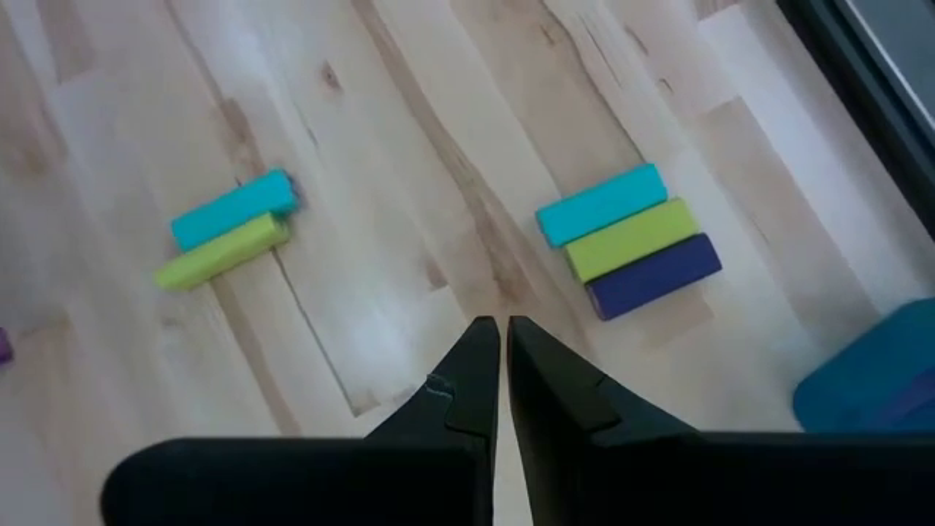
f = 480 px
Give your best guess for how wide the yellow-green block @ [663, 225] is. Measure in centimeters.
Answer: 2.3 centimeters
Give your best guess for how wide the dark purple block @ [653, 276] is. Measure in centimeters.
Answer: 2.4 centimeters
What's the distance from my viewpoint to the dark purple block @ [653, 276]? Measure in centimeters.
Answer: 27.6 centimeters
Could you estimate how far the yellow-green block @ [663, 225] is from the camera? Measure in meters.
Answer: 0.278 meters
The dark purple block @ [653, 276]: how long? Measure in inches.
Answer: 3.0 inches
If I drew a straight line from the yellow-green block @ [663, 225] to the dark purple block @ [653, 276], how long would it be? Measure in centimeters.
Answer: 3.1 centimeters
